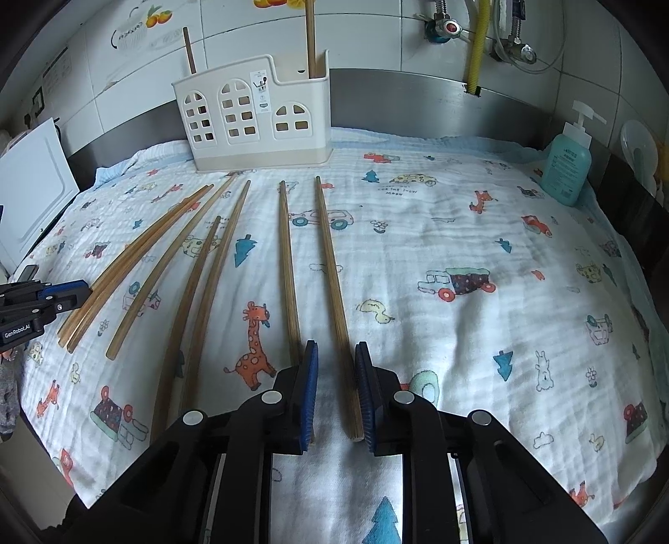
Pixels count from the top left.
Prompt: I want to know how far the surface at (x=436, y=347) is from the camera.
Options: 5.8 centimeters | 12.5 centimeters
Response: 12.5 centimeters

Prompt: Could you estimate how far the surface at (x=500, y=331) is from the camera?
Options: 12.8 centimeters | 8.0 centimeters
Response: 12.8 centimeters

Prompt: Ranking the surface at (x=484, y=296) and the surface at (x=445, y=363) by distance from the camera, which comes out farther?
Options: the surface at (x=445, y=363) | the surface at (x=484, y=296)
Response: the surface at (x=484, y=296)

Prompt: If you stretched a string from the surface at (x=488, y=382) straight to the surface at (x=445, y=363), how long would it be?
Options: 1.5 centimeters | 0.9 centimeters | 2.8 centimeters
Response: 2.8 centimeters

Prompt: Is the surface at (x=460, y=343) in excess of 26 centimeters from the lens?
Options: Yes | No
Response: No

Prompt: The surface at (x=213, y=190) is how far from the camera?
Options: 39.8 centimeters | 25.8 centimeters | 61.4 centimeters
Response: 25.8 centimeters

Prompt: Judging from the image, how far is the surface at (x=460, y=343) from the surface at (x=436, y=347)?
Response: 1.6 centimeters

